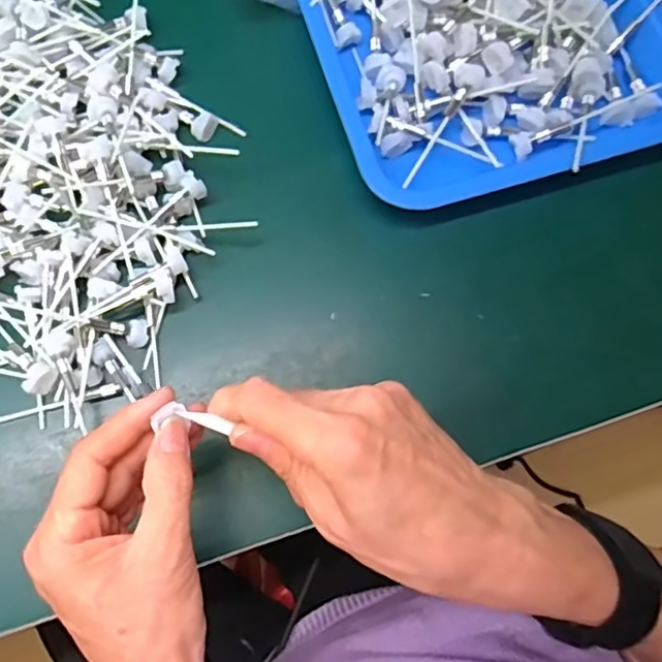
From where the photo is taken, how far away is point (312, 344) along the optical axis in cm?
37.9

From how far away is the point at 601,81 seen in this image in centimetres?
41.5

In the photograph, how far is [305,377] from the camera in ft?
1.22

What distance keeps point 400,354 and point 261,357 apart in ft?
0.28

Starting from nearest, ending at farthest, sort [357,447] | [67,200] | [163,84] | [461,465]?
1. [357,447]
2. [461,465]
3. [67,200]
4. [163,84]

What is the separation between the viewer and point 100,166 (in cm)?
35.4

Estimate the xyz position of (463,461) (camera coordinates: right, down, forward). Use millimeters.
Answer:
(55, 55, 273)

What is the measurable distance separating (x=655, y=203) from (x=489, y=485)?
0.26 meters

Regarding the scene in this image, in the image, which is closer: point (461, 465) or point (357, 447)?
point (357, 447)

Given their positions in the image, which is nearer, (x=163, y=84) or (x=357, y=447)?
(x=357, y=447)

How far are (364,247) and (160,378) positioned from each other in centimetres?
15.1

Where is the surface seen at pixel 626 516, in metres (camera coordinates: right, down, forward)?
(0.569, 0.363, 1.302)

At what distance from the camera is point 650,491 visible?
129.6 cm

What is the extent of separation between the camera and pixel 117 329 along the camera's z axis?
0.35m

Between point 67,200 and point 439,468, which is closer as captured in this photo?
point 439,468

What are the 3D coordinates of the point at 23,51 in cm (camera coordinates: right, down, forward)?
(-19.9, -18.1, 37.0)

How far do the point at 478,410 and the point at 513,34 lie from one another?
23.5cm

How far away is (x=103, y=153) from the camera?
0.35 meters

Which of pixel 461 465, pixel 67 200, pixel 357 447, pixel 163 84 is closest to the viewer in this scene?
pixel 357 447

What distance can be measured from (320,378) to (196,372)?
0.247 feet

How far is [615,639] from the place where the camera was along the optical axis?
276mm

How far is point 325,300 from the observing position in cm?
38.7

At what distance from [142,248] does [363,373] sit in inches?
6.10
